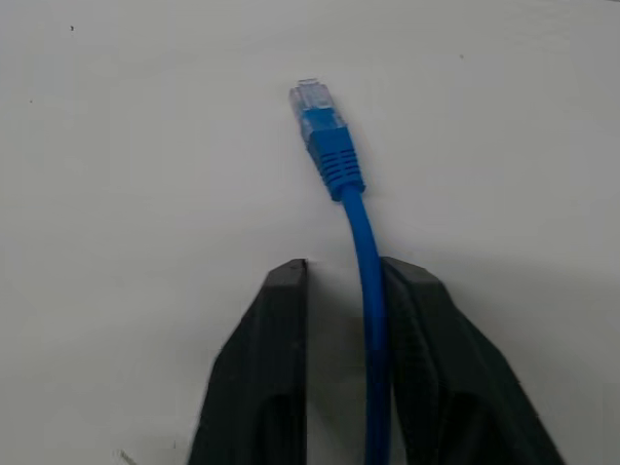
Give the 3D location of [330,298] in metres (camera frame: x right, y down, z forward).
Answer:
(0.005, 0.017, 0.105)

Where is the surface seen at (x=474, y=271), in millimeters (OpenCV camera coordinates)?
(44, 10, 109)

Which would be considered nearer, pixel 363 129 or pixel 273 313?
pixel 273 313

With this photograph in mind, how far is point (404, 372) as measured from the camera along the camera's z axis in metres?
0.074

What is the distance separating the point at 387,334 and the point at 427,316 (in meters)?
0.016

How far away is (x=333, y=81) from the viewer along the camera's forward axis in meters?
0.140

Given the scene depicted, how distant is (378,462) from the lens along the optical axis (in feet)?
0.265

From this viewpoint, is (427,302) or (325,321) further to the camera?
(325,321)

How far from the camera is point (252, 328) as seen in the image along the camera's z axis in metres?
0.071

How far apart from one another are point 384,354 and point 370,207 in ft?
0.158

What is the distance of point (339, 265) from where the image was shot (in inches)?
4.29

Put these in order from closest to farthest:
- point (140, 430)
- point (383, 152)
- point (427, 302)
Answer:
1. point (427, 302)
2. point (140, 430)
3. point (383, 152)

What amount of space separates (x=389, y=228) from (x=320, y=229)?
19mm

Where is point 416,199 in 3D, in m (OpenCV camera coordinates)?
(0.031, -0.010, 0.119)

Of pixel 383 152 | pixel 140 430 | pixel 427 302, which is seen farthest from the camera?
pixel 383 152

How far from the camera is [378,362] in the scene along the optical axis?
81 millimetres

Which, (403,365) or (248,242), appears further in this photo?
(248,242)

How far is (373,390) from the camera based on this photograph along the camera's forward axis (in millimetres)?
80

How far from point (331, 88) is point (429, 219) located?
5.7cm

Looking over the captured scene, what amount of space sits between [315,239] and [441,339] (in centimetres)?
5.4

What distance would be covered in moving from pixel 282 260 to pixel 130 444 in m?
0.057

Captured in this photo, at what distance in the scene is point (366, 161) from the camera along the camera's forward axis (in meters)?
0.126

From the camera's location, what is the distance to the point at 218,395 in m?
0.062
